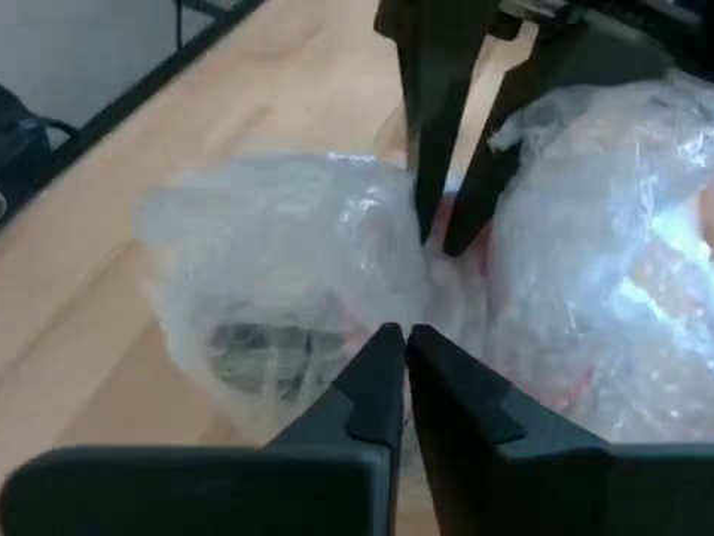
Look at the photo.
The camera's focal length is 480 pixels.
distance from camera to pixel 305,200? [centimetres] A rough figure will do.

14 centimetres

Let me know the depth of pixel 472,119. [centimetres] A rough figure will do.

36 centimetres

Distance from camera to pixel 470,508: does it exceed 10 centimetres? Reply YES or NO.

NO

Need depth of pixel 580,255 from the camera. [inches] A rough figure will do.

5 inches

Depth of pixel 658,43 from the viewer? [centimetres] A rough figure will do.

13 centimetres

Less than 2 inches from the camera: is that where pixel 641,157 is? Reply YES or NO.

NO

